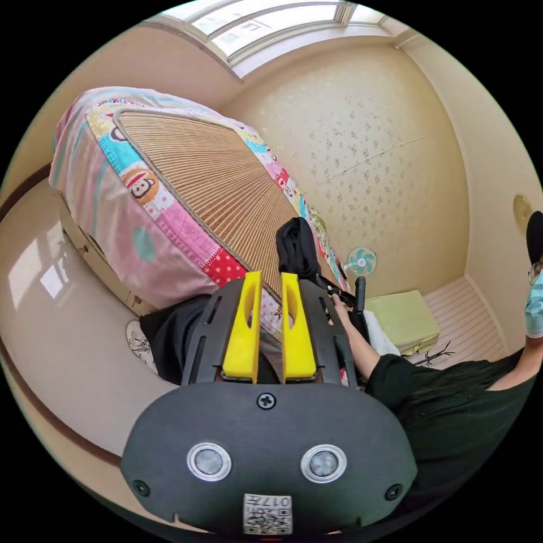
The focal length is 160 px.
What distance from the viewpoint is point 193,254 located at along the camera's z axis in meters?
0.283

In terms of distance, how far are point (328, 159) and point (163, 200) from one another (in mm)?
1819

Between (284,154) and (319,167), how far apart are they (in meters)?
0.410

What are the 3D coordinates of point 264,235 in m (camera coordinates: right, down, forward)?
(-0.031, -0.142, 0.525)

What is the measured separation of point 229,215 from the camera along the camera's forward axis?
15.78 inches

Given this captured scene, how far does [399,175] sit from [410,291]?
2.012 metres

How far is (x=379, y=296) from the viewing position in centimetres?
246.8

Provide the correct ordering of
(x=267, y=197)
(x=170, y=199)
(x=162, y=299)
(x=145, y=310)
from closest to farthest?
1. (x=170, y=199)
2. (x=162, y=299)
3. (x=145, y=310)
4. (x=267, y=197)

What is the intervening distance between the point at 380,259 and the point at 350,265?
2.038 ft

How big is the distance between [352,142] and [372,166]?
35.7 centimetres

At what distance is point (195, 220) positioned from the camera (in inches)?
11.40

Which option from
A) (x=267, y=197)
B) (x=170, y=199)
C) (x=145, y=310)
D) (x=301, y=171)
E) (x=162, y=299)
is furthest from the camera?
(x=301, y=171)

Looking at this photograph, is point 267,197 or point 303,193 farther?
point 303,193

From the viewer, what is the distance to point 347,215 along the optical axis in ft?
5.780

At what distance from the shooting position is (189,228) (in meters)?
0.276

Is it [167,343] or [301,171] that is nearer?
[167,343]

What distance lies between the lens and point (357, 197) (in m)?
1.603

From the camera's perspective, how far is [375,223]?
1.748 metres

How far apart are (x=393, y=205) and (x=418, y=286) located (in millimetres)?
1694

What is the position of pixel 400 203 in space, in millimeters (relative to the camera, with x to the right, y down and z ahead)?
(1584, -933, 1517)

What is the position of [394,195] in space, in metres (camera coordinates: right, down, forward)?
(1.472, -0.998, 1.483)

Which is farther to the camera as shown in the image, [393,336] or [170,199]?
[393,336]

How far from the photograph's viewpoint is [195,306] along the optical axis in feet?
0.989
